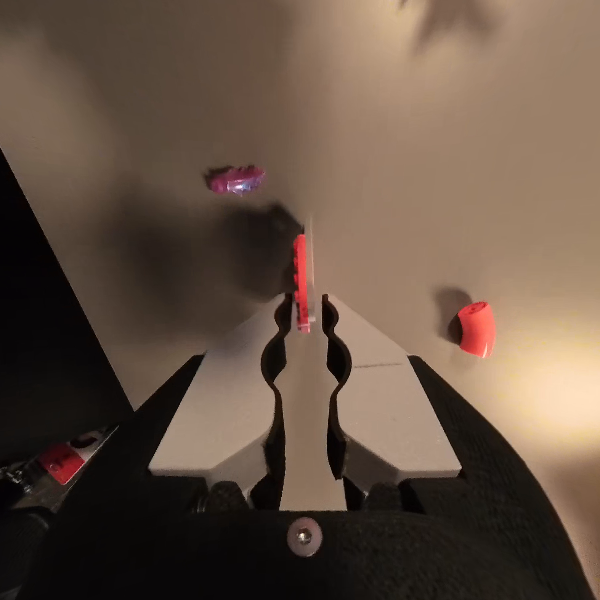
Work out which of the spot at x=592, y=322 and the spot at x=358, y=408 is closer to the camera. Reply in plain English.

From the camera's viewpoint, the closer of the spot at x=592, y=322 and the spot at x=358, y=408 is the spot at x=358, y=408.

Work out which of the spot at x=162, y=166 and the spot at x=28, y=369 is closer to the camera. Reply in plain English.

From the camera's viewpoint, the closer of the spot at x=162, y=166 and the spot at x=28, y=369 is the spot at x=162, y=166.

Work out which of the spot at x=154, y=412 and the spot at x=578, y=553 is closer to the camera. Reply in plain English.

From the camera's viewpoint, the closer of the spot at x=154, y=412 and the spot at x=578, y=553 is the spot at x=154, y=412.

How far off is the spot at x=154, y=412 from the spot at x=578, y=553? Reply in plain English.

The 3D distance between the spot at x=578, y=553 and the spot at x=154, y=412 comes to 27.9 cm.

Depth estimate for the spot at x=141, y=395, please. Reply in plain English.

The spot at x=141, y=395 has a depth from the camera of 18.2 cm.

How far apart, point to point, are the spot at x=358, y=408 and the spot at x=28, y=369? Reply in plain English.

The distance of the spot at x=358, y=408 from the spot at x=28, y=369 is about 32.4 cm.

